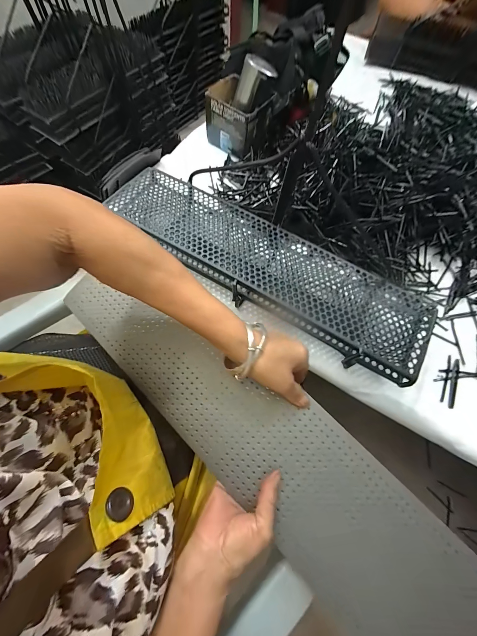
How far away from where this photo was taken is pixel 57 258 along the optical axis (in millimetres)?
201

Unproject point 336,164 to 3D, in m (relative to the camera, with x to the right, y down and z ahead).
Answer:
(0.203, -0.317, 0.494)

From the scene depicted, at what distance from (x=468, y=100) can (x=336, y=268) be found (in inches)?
31.12

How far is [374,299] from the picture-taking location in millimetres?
391

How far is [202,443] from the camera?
11.37 inches

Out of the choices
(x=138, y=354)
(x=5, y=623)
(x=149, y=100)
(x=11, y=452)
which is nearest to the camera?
(x=5, y=623)

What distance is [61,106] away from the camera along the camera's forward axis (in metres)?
0.75

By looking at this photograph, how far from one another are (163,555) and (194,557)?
0.095ft

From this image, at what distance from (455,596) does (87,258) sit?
52.1 cm

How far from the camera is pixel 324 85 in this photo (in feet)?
2.12

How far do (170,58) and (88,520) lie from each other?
5.218 ft

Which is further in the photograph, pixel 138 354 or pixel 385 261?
pixel 385 261

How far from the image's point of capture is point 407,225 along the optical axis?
0.48m

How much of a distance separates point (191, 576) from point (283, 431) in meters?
0.15

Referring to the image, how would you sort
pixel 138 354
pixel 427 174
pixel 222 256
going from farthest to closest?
1. pixel 427 174
2. pixel 222 256
3. pixel 138 354

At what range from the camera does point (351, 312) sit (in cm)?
37.8

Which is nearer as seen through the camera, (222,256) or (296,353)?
(296,353)

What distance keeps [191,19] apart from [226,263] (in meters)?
1.36

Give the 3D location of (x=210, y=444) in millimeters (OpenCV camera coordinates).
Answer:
(-34, 153, 287)

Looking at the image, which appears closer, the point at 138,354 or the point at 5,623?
the point at 5,623

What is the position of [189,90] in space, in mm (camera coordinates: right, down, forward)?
(-257, -1194, 1251)

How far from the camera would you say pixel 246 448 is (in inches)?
11.02

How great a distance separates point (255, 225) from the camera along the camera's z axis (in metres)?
0.44
